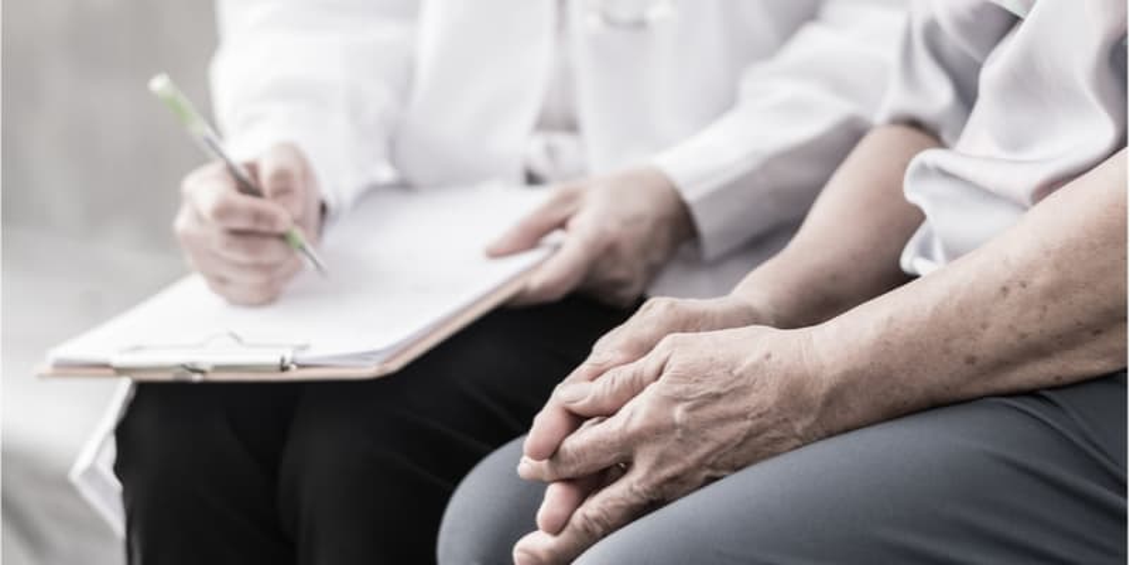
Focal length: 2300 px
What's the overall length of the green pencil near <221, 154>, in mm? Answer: It's about 146 millimeters long.
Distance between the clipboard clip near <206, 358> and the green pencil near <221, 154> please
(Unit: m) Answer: 0.144 meters or so.
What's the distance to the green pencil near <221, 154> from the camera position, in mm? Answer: About 1307 millimeters.
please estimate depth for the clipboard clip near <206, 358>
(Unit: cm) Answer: Somewhere near 121.8 centimeters.
